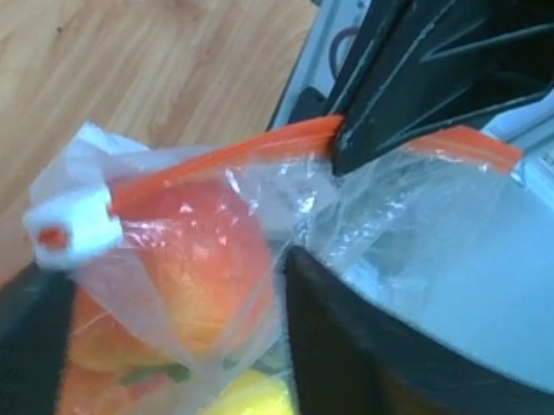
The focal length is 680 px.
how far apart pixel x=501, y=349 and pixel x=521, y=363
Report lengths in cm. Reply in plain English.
Pixel x=501, y=349 and pixel x=521, y=363 sit about 2.8 centimeters from each other.

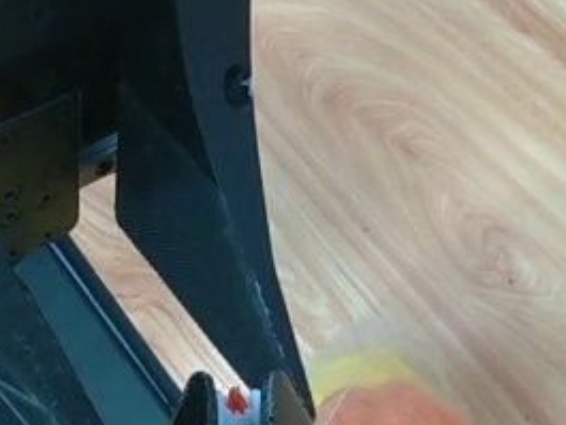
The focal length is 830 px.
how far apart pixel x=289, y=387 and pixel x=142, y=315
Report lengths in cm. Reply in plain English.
Pixel x=289, y=387 and pixel x=142, y=315 sit about 32.1 centimeters from each other.

